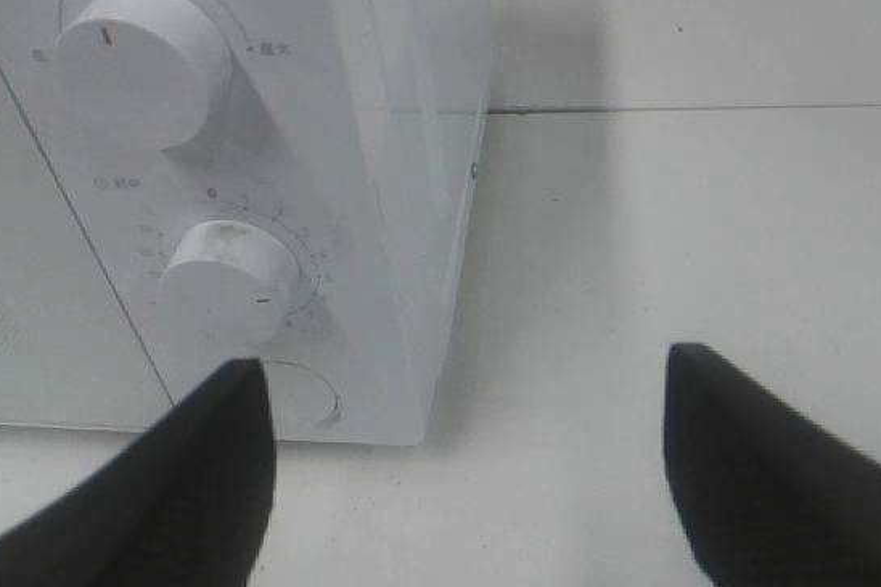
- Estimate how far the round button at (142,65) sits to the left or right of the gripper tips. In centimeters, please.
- left 6.9 cm
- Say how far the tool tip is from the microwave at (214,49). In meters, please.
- 0.111 m
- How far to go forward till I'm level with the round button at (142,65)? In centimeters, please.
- 8.4 cm
